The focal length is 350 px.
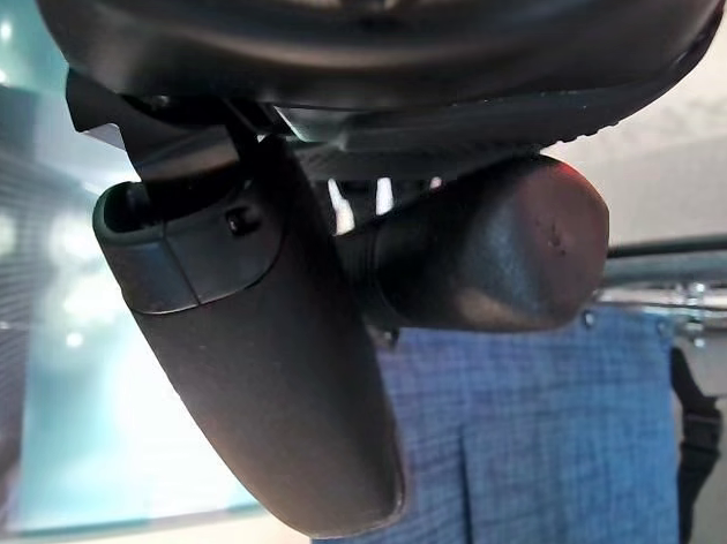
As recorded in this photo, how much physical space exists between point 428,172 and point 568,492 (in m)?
0.676

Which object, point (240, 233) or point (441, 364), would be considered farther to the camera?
point (441, 364)

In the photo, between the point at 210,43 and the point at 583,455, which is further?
the point at 583,455

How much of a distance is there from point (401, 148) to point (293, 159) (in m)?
0.022

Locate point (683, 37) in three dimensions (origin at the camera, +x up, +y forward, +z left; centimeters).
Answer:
(3.3, 5.0, -4.6)

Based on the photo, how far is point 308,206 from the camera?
0.238 ft

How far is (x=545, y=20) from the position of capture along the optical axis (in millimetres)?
45

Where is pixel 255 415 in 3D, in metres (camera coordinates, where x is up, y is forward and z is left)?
(-0.034, 0.082, 0.026)

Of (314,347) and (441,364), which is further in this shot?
(441,364)

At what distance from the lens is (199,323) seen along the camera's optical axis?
7.0 cm

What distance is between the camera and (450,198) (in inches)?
3.09

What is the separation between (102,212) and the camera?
6.5 centimetres

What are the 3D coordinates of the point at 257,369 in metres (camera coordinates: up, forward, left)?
(-0.021, 0.076, 0.023)

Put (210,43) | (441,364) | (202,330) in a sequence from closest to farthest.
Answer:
(210,43)
(202,330)
(441,364)

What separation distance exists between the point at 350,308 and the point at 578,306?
1.98 inches

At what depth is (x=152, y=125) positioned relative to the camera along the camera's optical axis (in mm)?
61

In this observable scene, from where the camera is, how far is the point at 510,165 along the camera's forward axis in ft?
0.235

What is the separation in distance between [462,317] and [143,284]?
67 millimetres

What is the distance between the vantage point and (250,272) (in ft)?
0.217

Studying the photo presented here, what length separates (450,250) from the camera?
0.251 ft

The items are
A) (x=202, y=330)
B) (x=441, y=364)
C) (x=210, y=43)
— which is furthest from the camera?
(x=441, y=364)

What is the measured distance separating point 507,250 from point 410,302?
0.029 m
